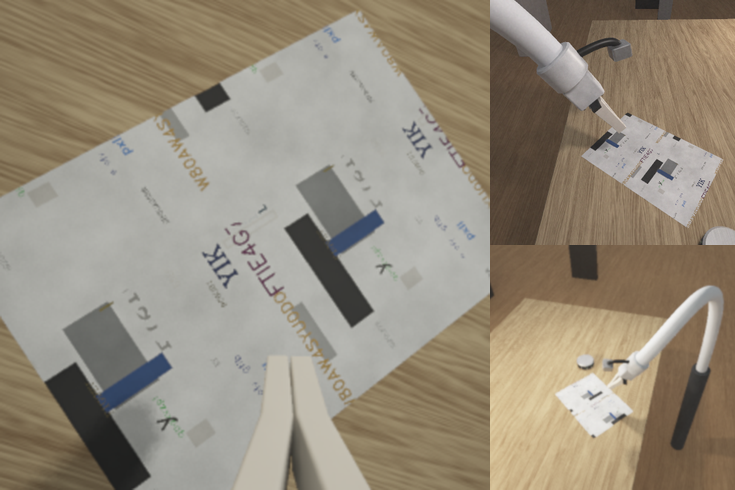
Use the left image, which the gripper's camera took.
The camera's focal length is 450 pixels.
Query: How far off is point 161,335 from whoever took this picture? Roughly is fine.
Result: Around 25 centimetres.
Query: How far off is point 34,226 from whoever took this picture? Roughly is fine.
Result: Around 26 centimetres.
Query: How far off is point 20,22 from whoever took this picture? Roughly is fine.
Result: Around 28 centimetres.
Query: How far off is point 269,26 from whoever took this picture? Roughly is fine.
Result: Around 31 centimetres.
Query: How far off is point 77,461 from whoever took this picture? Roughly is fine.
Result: Around 23 centimetres.
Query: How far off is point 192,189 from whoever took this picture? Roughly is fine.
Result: Around 28 centimetres.
